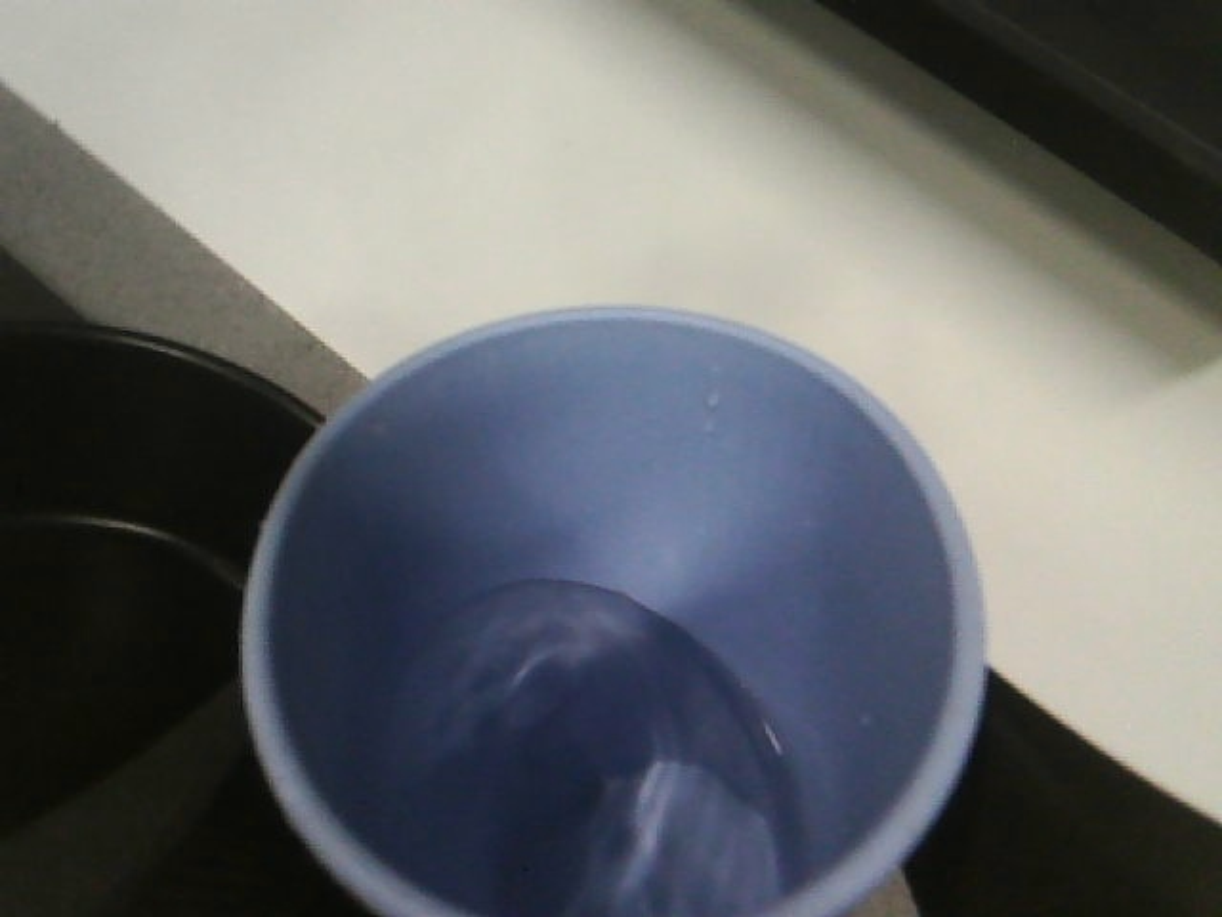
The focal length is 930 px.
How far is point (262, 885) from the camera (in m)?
0.09
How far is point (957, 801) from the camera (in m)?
0.09
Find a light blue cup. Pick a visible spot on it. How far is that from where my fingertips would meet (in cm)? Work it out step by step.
Where the fingertips would meet: at (624, 692), depth ~ 11.7 cm
Light blue cup: at (631, 459), depth ~ 13.4 cm
Ahead = object depth - fingertip depth = 13.4 - 11.7 = 1.7 cm
Right of the fingertips ~ 0.1 cm
Down from the fingertips ~ -2.9 cm
Distance = sqrt(ahead**2 + right**2 + down**2) = sqrt(1.7**2 + 0.1**2 + (-2.9)**2) = 3.4 cm
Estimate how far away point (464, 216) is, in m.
0.43
